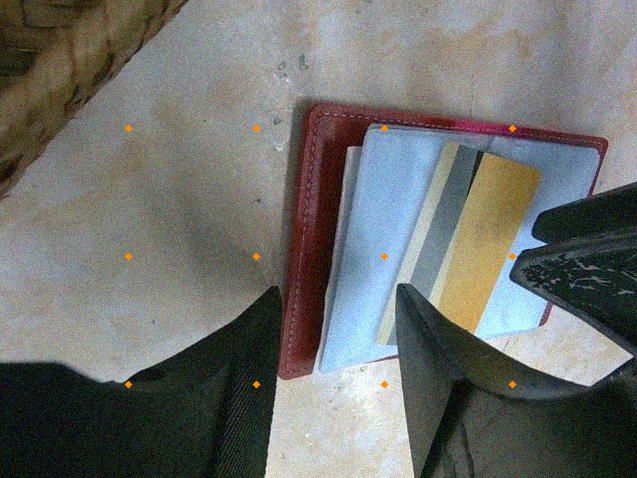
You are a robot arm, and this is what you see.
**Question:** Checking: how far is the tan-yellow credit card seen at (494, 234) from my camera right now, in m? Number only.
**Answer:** 0.178

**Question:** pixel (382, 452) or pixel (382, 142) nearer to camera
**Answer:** pixel (382, 142)

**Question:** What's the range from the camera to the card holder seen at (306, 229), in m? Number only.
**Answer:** 0.148

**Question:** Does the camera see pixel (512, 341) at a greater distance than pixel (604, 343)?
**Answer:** No

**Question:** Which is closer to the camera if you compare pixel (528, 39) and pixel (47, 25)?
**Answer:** pixel (47, 25)

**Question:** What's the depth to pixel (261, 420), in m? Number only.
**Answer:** 0.104

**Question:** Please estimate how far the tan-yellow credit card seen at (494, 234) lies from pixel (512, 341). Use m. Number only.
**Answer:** 0.092

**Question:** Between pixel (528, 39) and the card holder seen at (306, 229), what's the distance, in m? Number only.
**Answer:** 0.115

